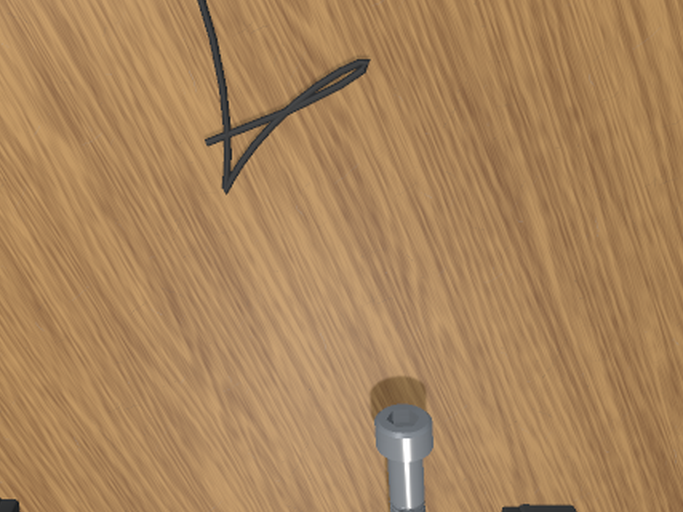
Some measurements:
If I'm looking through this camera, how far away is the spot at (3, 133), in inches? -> 12.9in.
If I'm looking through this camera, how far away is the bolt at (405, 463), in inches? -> 15.2in.
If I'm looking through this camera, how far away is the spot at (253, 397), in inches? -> 15.5in.
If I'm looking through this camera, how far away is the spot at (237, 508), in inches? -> 16.5in.
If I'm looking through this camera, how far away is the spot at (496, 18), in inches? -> 13.0in.
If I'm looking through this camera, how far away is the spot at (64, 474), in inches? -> 15.8in.
